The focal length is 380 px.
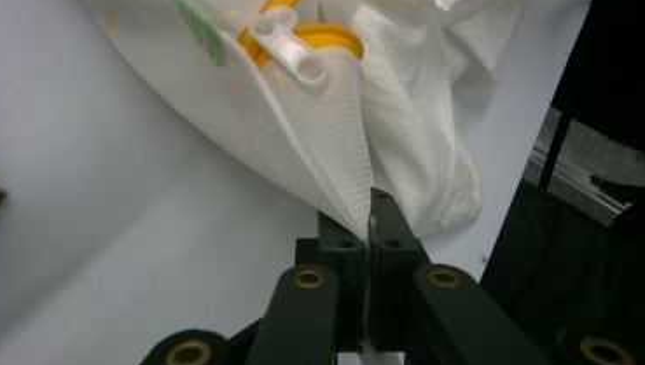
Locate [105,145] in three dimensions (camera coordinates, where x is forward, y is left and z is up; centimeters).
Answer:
(15.6, 9.0, 1.5)

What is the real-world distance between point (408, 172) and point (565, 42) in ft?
0.751

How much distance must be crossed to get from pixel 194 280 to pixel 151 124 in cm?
7.3

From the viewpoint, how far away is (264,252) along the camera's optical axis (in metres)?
0.151

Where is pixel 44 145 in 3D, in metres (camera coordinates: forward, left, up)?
(0.149, 0.111, 0.015)

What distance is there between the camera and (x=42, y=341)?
0.380 feet

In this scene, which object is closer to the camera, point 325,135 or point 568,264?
point 325,135

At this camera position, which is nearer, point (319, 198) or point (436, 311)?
point (436, 311)

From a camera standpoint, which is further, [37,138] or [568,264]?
[568,264]

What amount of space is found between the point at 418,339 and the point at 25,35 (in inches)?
8.21

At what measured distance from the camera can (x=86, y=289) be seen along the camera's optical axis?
0.127m

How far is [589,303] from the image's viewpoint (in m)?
0.269

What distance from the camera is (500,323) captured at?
57 mm

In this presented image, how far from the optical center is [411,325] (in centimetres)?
7.4

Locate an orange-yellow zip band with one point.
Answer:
(327, 35)

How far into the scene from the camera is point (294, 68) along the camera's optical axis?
0.300 feet

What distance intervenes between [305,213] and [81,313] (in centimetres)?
8.8

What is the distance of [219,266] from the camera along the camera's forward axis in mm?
143

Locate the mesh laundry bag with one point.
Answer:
[301,149]
